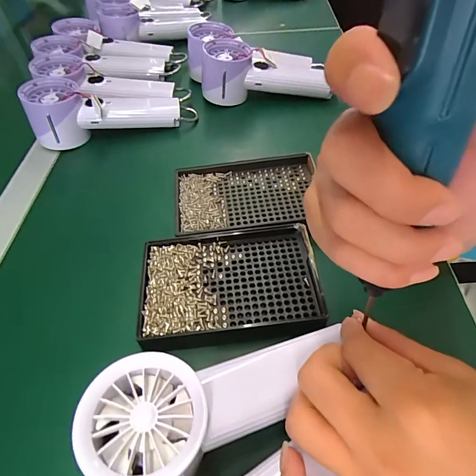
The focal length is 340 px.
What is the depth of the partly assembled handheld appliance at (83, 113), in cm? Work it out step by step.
Edges: (26, 114), (197, 114)
True span: about 21.3 cm
Apparent span = 197 - 26 = 171 px
Depth = focal length * true span / apparent span = 340 * 21.3 / 171 = 42.4 cm
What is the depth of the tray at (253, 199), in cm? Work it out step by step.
Edges: (176, 199), (310, 183)
True span: about 13.1 cm
Apparent span = sqrt((310 - 176)^2 + (199 - 183)^2) = 135 px
Depth = focal length * true span / apparent span = 340 * 13.1 / 135 = 33.0 cm
